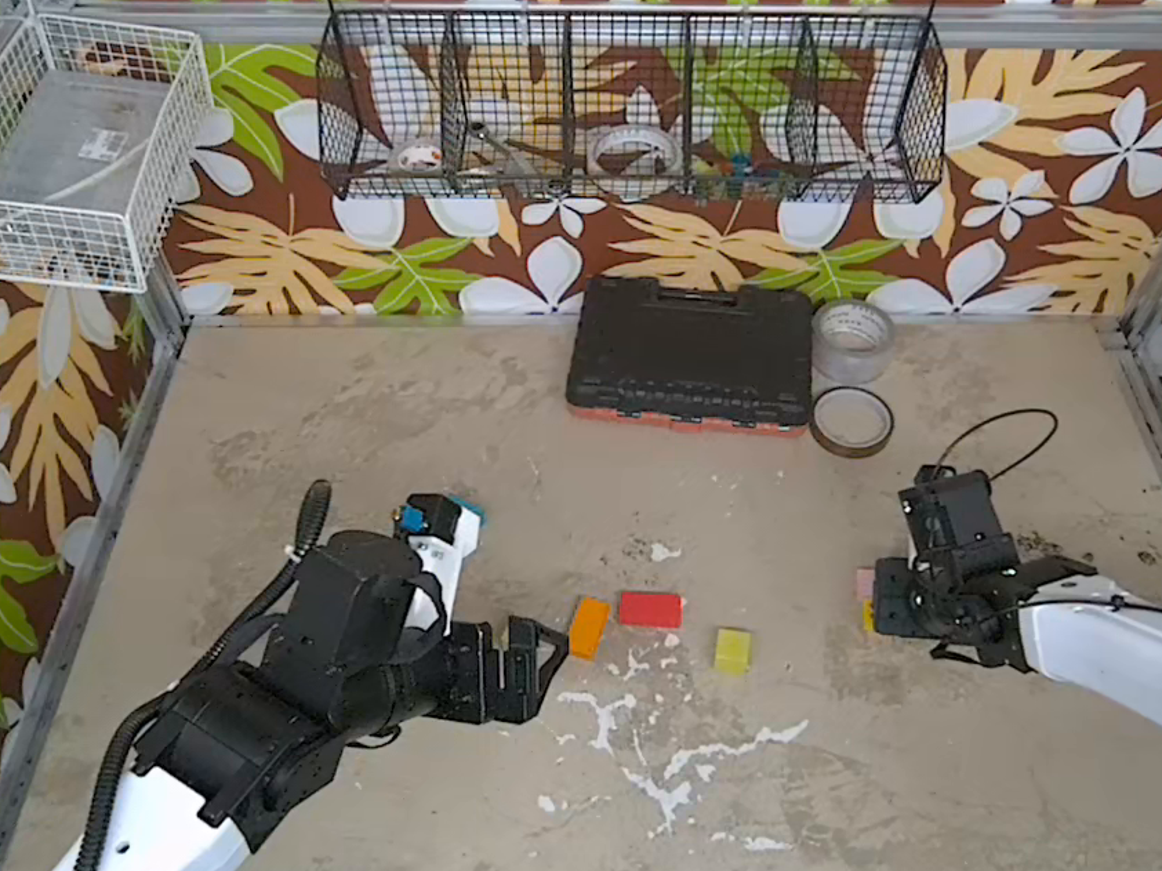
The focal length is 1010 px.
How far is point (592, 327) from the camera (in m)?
1.185
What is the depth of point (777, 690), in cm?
93.6
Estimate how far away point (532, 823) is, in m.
0.860
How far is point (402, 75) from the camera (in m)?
0.976
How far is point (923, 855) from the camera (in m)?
0.848
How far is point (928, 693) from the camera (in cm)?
93.2
